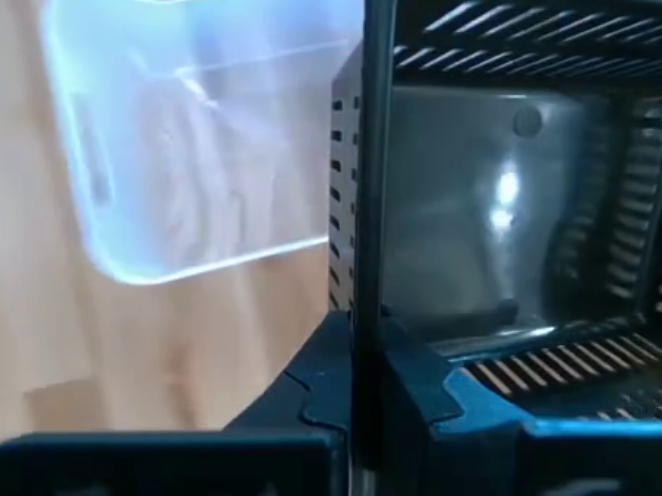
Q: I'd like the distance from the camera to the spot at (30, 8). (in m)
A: 0.273 m
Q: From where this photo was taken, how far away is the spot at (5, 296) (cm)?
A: 25.3 cm
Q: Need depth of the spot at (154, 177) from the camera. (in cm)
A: 27.2 cm
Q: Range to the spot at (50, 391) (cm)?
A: 25.2 cm
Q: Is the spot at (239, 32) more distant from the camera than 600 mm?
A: No
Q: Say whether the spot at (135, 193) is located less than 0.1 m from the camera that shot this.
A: No
